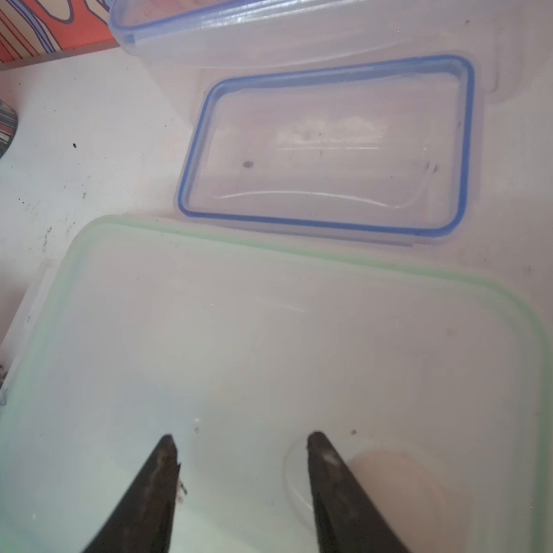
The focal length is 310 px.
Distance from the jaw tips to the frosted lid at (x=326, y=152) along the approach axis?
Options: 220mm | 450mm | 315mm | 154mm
154mm

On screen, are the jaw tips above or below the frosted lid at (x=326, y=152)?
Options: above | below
below

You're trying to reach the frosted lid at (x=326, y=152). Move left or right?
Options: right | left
right

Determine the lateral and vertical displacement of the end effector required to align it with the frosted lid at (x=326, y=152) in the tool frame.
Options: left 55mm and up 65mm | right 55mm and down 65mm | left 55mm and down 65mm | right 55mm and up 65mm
right 55mm and up 65mm

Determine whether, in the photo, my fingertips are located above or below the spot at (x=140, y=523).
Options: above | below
above

